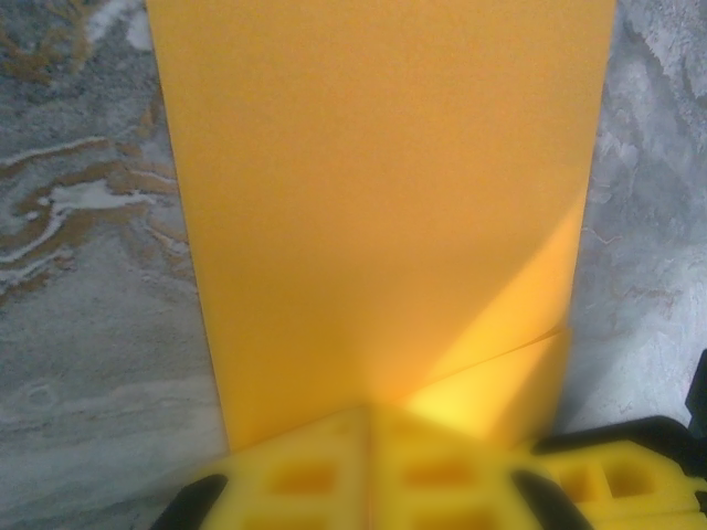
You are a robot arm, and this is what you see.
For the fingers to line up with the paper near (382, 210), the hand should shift 3mm right.
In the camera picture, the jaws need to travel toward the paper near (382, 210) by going up.
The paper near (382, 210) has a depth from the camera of 82mm.
